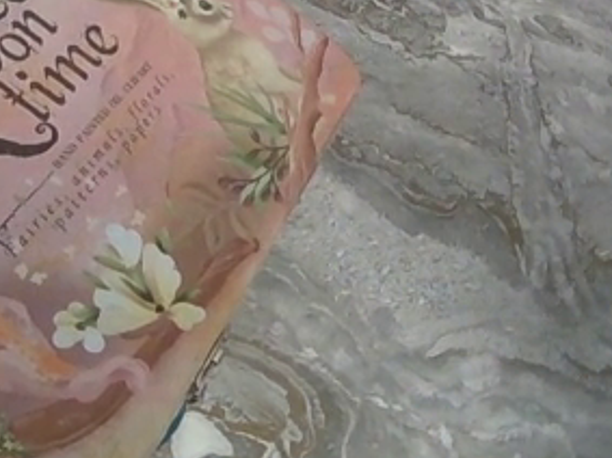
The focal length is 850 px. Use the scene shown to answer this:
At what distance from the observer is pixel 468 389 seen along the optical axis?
364mm

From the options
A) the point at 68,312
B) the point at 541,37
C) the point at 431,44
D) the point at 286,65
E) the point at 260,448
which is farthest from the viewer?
the point at 541,37

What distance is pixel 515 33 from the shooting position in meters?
0.51

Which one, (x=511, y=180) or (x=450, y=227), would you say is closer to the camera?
(x=450, y=227)

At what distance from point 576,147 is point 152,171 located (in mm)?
321

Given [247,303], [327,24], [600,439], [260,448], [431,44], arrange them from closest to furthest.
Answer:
[260,448] < [247,303] < [600,439] < [327,24] < [431,44]

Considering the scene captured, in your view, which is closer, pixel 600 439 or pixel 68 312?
pixel 68 312

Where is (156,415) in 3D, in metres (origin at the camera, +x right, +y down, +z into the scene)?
(-0.034, 0.042, 0.203)

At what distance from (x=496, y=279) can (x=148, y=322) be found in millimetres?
229

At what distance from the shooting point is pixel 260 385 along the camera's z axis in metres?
0.32

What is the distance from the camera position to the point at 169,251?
0.733ft

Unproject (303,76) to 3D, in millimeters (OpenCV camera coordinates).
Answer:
(-1, -50, 275)

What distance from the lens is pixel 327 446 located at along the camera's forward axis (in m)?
0.32

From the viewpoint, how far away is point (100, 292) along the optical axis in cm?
21.0

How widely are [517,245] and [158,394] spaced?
0.26m

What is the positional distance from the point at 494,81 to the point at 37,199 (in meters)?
0.32

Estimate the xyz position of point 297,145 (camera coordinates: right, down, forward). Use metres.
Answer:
(-0.003, -0.026, 0.260)

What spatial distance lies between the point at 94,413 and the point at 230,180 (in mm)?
76

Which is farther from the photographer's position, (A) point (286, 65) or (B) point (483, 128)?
(B) point (483, 128)

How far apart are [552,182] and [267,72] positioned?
240mm

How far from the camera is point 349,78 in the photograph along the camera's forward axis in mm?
286

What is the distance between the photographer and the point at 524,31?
51.4 cm

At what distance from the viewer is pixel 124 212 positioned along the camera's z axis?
0.22 meters
